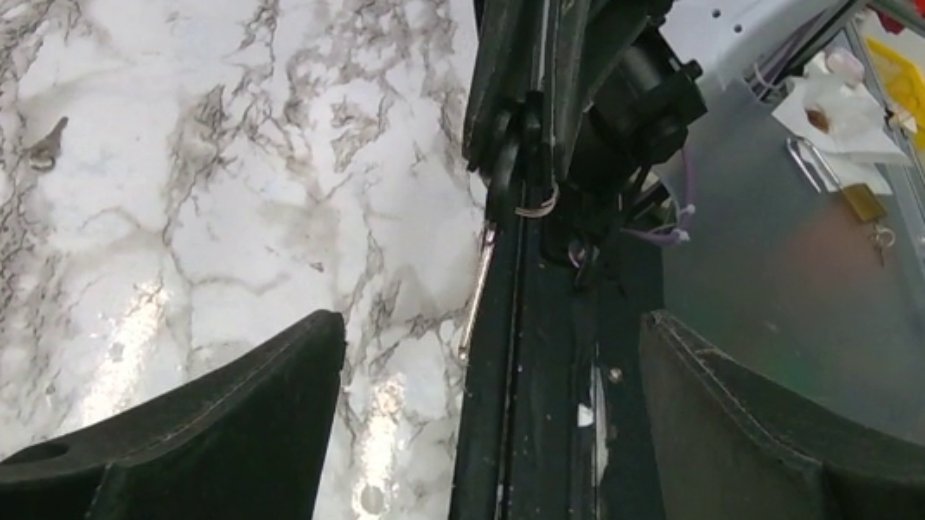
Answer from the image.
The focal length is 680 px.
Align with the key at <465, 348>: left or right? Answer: left
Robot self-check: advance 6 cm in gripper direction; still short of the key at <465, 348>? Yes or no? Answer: yes
